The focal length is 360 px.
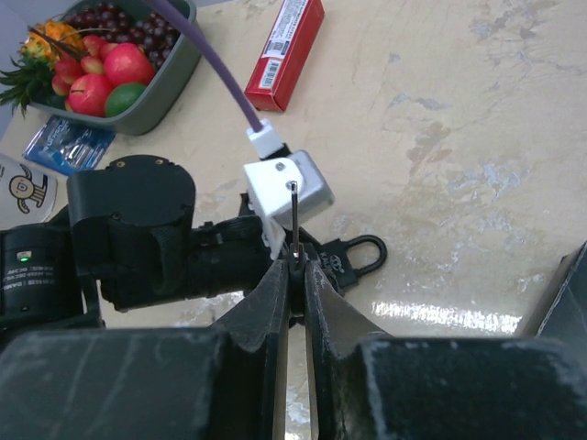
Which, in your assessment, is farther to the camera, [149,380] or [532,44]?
[532,44]

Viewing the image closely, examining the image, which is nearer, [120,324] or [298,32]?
[120,324]

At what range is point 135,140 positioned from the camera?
586 mm

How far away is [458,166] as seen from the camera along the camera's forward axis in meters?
0.396

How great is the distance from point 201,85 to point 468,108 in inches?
15.87

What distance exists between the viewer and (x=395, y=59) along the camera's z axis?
47.8 centimetres

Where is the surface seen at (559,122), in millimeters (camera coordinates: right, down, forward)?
(275, -109, 378)

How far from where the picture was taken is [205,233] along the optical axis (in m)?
0.286

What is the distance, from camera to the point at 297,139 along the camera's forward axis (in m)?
0.479

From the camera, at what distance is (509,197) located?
1.203 ft

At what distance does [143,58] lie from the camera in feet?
1.845

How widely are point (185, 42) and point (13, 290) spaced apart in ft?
1.544

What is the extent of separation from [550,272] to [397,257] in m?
0.139

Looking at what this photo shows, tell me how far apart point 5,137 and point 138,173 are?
0.728 meters

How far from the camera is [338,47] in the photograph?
1.699 ft

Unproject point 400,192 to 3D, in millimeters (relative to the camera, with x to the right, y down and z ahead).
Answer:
(112, -38, 407)

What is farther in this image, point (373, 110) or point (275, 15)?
point (275, 15)

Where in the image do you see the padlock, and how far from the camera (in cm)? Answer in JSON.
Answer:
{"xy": [355, 256], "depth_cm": 39.6}

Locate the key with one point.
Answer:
[293, 221]
